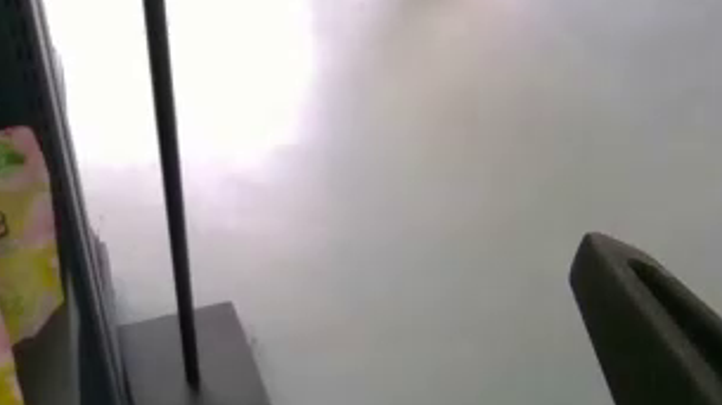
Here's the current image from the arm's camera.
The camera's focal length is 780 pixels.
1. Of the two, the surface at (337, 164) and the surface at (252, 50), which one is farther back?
The surface at (252, 50)
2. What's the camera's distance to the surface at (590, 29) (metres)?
2.22m
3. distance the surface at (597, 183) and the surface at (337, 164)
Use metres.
0.55m
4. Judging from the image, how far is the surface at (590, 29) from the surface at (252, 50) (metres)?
0.88m
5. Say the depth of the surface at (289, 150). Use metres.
1.75m
